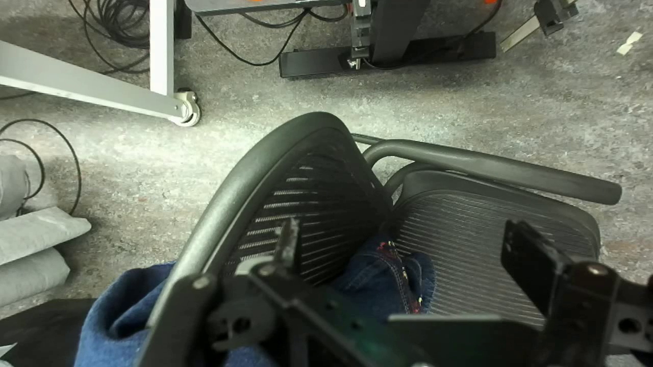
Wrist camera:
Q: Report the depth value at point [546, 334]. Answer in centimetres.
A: The depth is 7.9 centimetres.
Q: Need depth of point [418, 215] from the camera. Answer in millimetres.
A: The camera is 756 millimetres from point [418, 215].
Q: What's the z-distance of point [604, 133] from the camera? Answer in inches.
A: About 44.0 inches.
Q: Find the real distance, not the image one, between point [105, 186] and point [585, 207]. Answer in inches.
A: Best guess: 60.1 inches.
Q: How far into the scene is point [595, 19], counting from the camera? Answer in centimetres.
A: Point [595, 19] sits about 109.0 centimetres away.
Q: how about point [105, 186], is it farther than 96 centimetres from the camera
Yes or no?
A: Yes.
